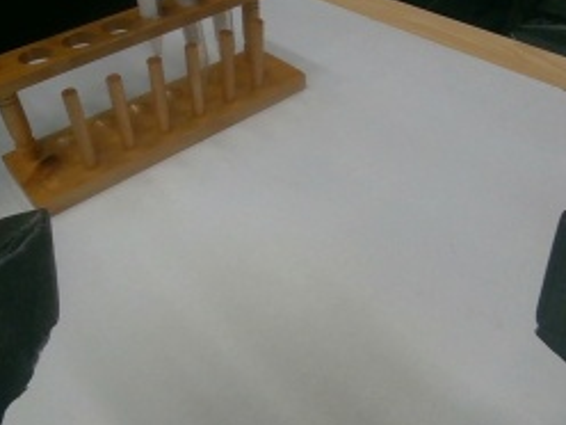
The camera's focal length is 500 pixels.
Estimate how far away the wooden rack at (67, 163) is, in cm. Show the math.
Actual size ≈ 20.2 cm
Edge pixels: (14, 139), (264, 45)
Size in the image = √((264 - 14)² + (139 - 45)²) = 267 px
Distance from the camera = focal length × actual size / size in the image = 500 × 20.2 / 267 = 37.8 cm
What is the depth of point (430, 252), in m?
0.297
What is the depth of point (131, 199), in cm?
33.9
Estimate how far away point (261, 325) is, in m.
0.266
